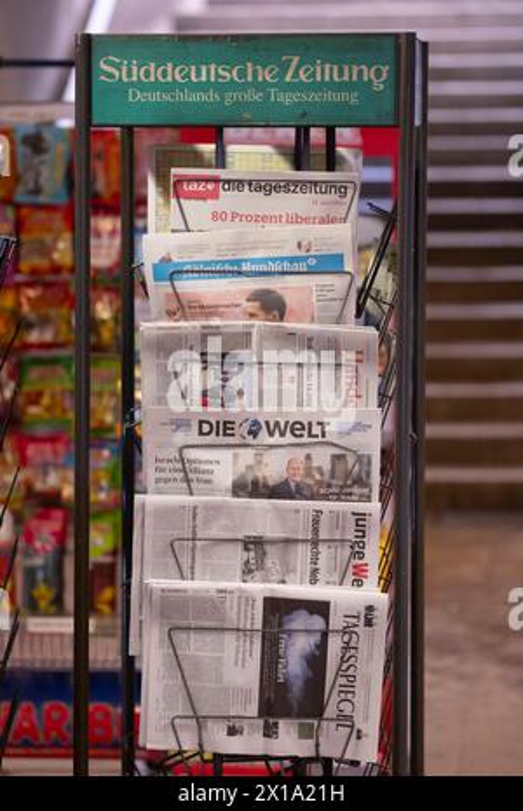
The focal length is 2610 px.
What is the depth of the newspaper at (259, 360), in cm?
405.5
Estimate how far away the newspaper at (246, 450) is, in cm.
404.8
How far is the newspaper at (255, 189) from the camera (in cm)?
439.0
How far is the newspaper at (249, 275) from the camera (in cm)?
409.3
